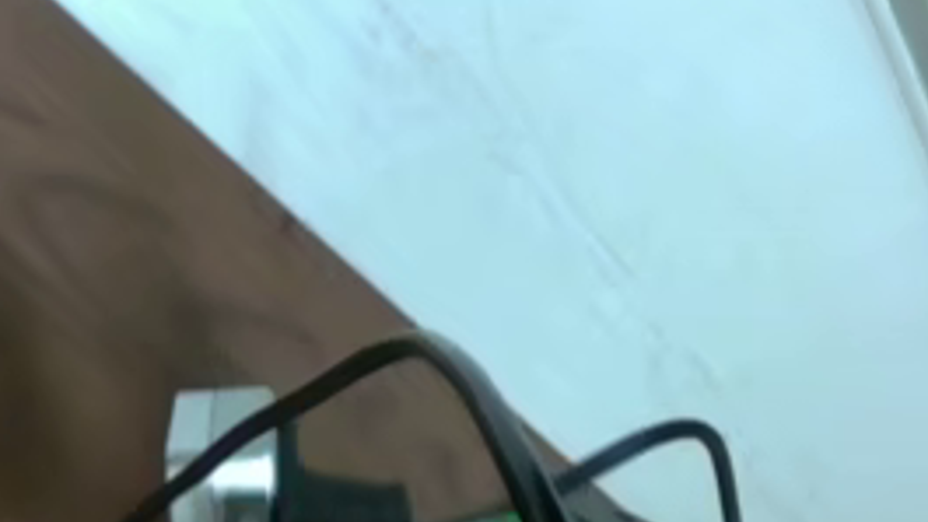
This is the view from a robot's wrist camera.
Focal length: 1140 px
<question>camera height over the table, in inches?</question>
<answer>16.7 inches.</answer>
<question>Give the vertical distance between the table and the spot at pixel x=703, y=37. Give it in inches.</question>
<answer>10.7 inches.</answer>
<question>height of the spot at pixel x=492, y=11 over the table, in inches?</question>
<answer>7.3 inches.</answer>
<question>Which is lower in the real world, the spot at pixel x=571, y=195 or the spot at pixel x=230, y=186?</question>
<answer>The spot at pixel x=230, y=186.</answer>
